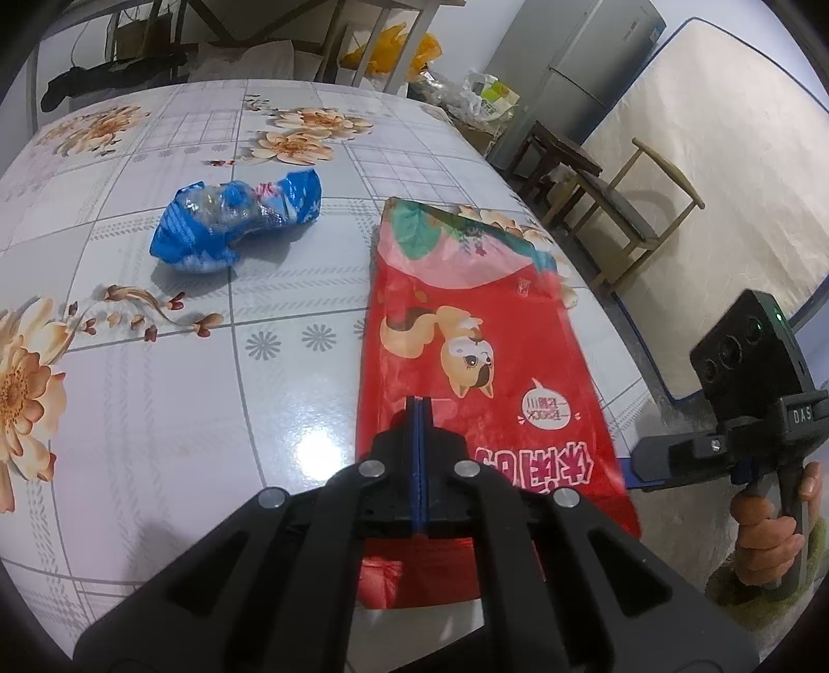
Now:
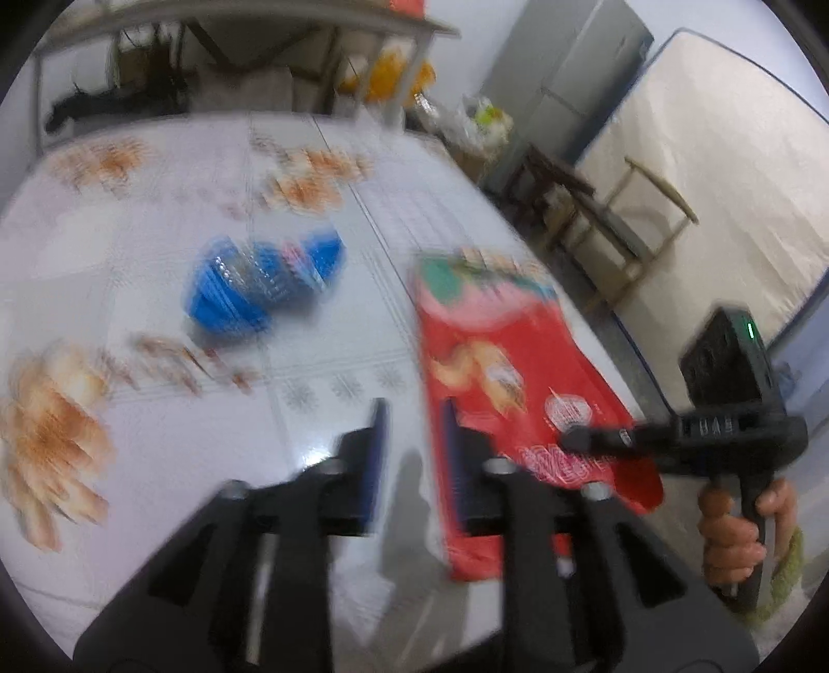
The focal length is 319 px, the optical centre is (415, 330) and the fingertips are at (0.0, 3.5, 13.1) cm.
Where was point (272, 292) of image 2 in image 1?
[237, 223]
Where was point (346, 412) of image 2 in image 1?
[314, 363]
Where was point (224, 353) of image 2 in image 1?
[189, 300]
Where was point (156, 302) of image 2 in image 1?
[126, 249]
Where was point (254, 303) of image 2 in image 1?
[217, 234]
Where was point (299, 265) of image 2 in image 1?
[270, 199]
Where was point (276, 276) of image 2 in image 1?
[245, 209]
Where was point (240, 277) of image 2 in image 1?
[205, 210]
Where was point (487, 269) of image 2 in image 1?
[476, 227]
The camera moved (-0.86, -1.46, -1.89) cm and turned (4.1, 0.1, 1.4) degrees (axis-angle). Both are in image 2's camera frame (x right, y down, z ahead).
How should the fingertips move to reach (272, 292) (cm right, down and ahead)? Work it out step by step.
Match in image 1: (237, 223)
Lens distortion: too large to triangulate
Estimated depth ≈ 15.0 cm
Right of the camera ≈ -7.3 cm
Down from the camera ≈ -1.9 cm
Offset = (right, down, depth) - fingertips = (-7.3, -1.9, 15.0) - (0.0, 3.5, 13.1) = (-7.3, -5.4, 1.9) cm
If I closed now, would that point be between the fingertips? no
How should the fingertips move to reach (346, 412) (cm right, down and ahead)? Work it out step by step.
Match in image 1: (314, 363)
Lens distortion: small
Corrected for the turn = (314, 363) rotated by (-4.1, -0.1, -1.4) degrees = (313, 389)
Parallax in x = 313 - 346 = -33 px
Pixels from centre = 313 - 415 = -102 px
Depth = (focal length * move right - pixels from centre * move ahead) / parallax = (319 * (-0.86) - (-102) * (-1.89)) / (-33) = (-274.34 - 192.78) / (-33) = -467.12 / (-33) = 14.2 cm
Right of the camera ≈ -3.2 cm
Down from the camera ≈ 3.8 cm
Offset = (right, down, depth) - fingertips = (-3.2, 3.8, 14.2) - (0.0, 3.5, 13.1) = (-3.2, 0.3, 1.1) cm
If I closed now, would that point be between the fingertips? maybe
